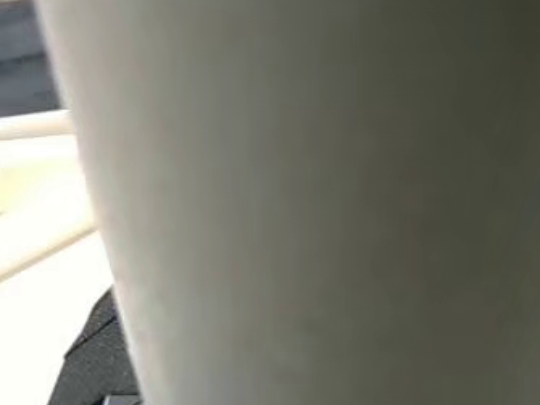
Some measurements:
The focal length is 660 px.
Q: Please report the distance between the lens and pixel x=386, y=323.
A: Approximately 5.1 centimetres.
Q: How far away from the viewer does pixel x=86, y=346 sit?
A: Approximately 8.0 centimetres.
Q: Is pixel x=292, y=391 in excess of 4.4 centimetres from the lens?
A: Yes.
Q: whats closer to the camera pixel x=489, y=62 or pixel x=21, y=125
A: Pixel x=489, y=62.
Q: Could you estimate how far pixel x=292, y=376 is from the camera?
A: Approximately 5.6 centimetres.
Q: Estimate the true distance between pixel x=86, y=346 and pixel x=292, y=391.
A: Approximately 3.3 centimetres.
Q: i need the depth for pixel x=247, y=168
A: Approximately 4.6 centimetres.
